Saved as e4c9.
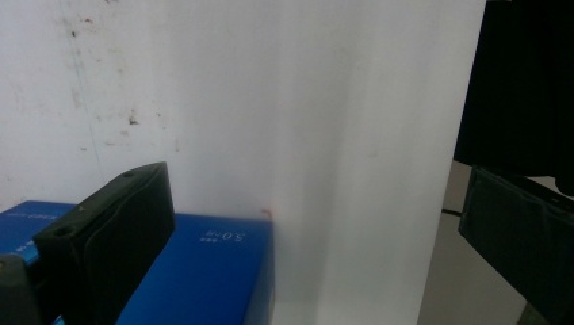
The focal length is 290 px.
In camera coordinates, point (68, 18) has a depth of 219 mm.
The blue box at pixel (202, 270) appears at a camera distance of 200 mm.
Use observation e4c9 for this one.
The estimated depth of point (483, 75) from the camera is 315 mm.
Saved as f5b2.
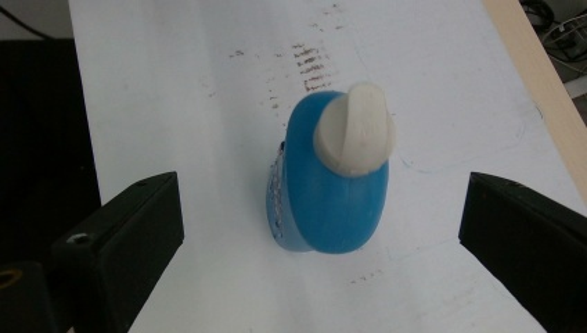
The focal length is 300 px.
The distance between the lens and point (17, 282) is 54 mm.
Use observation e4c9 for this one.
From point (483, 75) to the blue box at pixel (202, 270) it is 338 mm.
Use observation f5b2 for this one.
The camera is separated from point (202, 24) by 337 mm.
